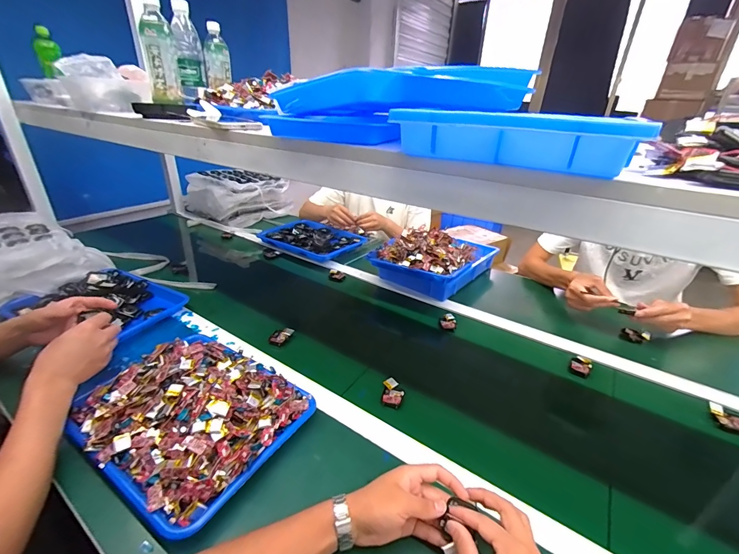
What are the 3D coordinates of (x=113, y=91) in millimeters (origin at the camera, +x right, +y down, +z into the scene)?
(-559, -405, 754)

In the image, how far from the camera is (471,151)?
32.3cm

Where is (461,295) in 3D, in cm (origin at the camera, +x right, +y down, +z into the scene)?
(27.1, 5.3, 101.4)

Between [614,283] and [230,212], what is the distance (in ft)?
4.265

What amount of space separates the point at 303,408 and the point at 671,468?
2.844ft

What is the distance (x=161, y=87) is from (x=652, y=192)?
2.759ft

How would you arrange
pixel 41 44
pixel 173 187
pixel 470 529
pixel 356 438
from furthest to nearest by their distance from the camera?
pixel 173 187
pixel 41 44
pixel 356 438
pixel 470 529

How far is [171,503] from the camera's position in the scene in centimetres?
41.5

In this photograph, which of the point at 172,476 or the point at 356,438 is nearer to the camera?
the point at 172,476

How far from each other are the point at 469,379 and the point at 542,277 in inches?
14.45

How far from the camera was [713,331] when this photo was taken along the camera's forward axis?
818 millimetres

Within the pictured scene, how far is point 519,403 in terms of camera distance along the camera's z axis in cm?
103.0

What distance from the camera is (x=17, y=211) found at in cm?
99.2

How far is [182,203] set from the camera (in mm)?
1461

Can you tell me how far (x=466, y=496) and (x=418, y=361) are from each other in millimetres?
630

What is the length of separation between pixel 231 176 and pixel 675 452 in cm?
159.2

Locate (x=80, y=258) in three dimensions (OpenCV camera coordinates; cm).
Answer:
(-72.2, -4.6, 86.6)

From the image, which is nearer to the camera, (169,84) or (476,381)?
(169,84)

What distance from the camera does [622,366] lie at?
675 mm

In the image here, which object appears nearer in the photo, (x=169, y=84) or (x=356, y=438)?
(x=356, y=438)

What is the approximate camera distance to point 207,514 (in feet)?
1.324

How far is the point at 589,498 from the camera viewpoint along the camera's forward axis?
46.9 centimetres

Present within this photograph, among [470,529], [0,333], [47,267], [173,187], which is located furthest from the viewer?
[173,187]
